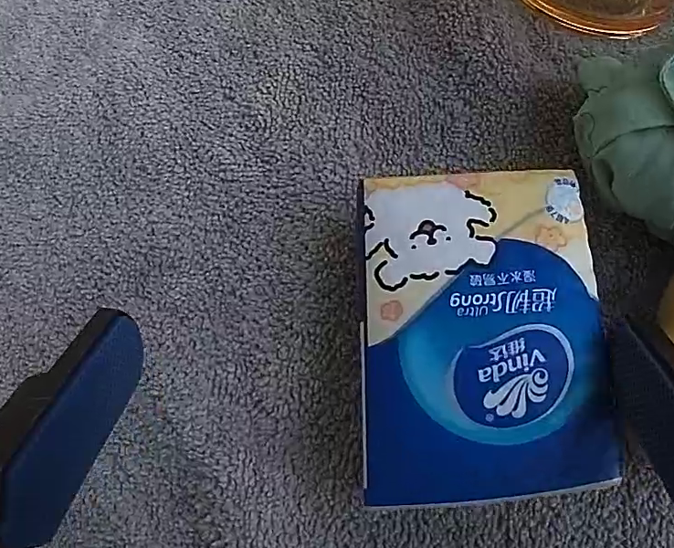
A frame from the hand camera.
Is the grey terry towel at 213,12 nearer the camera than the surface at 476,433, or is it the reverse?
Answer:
the surface at 476,433
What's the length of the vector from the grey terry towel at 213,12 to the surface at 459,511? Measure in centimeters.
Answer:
about 17.4 centimeters
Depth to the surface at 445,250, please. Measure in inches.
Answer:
about 4.6 inches
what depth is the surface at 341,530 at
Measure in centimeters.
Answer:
about 12.5 centimeters
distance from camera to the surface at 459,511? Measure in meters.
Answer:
about 0.123 meters
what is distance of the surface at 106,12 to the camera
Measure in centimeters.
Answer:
about 18.8 centimeters
